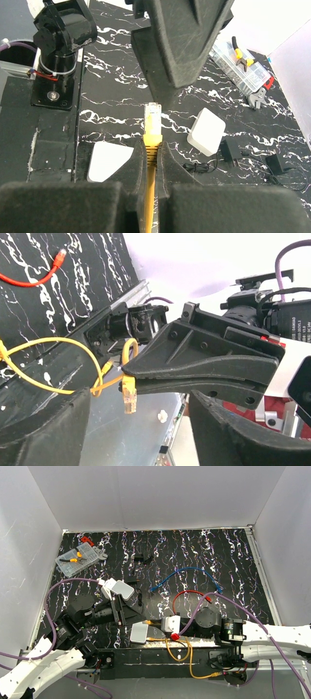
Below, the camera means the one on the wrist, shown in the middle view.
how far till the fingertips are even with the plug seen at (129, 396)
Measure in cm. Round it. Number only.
1
